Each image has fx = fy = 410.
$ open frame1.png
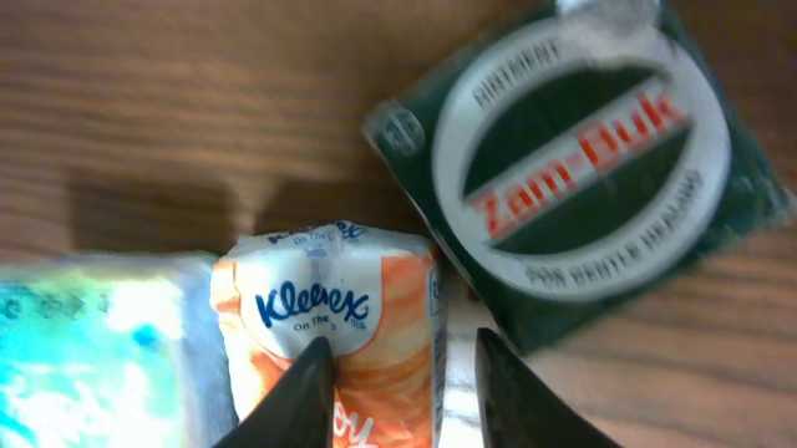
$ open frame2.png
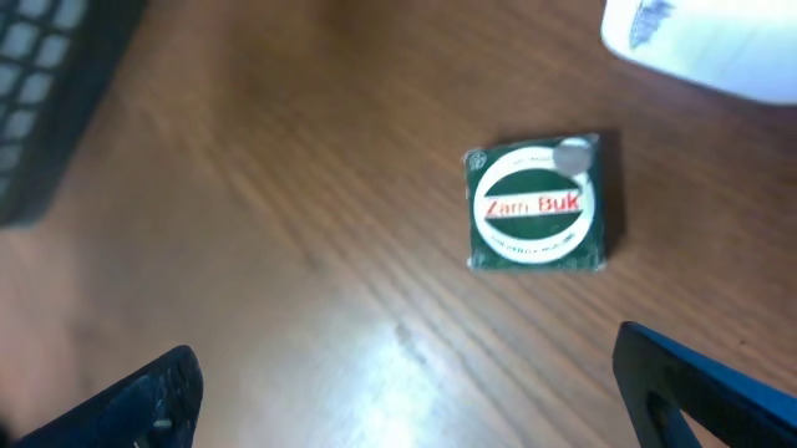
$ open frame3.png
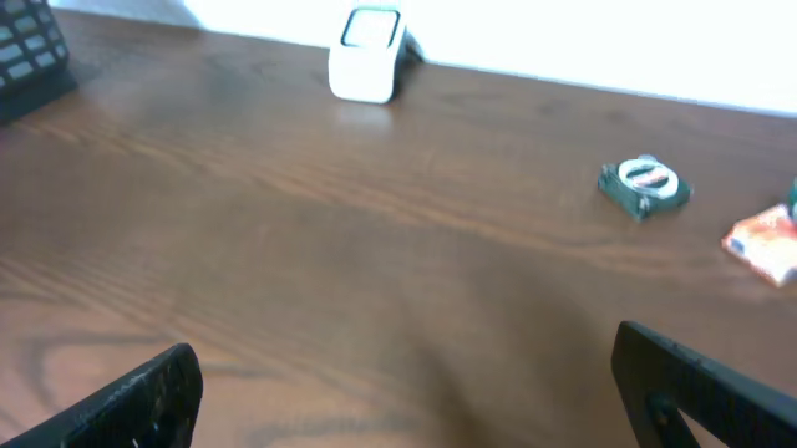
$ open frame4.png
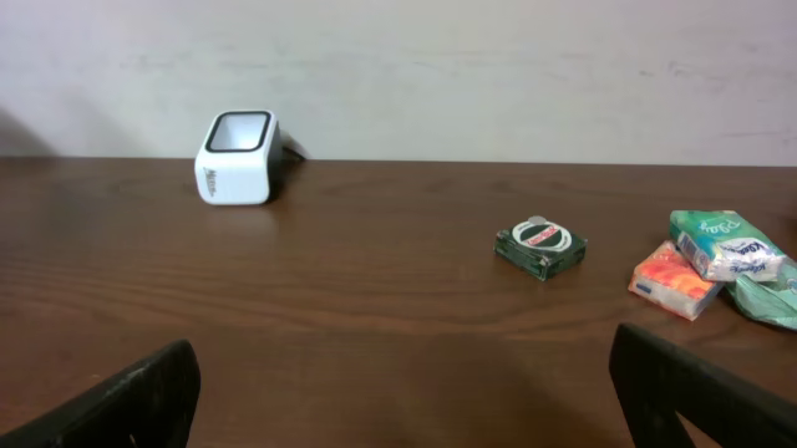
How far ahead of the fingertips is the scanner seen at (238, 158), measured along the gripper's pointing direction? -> 15.5 inches.
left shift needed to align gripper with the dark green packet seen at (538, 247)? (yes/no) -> No.
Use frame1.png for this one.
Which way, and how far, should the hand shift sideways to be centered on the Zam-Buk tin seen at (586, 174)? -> Right 1.5 inches.
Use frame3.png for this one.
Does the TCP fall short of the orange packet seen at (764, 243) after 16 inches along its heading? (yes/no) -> No.
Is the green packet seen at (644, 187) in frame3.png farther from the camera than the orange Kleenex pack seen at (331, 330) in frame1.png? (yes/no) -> Yes.
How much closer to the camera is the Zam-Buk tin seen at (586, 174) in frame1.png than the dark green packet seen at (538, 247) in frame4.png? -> 11.9 inches.
